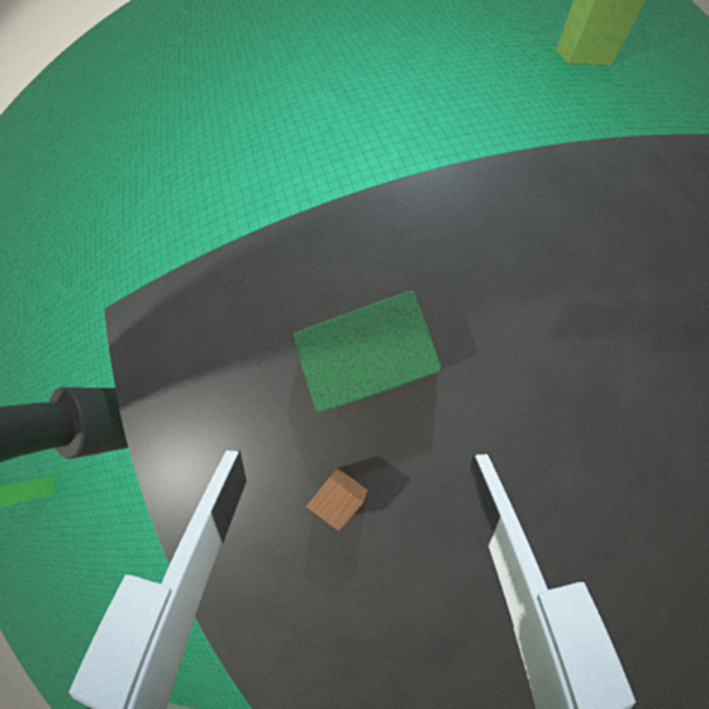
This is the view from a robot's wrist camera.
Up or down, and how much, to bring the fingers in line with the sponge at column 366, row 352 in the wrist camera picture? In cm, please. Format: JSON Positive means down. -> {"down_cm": -0.4}
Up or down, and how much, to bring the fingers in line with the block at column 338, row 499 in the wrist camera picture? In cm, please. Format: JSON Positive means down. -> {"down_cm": 9.8}
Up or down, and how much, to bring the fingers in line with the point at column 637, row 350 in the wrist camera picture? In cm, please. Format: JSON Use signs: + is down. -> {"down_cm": -0.9}
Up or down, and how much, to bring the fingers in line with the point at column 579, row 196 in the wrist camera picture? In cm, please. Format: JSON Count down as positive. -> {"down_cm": -14.6}
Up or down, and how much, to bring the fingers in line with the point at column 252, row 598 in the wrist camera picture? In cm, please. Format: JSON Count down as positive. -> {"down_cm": 23.9}
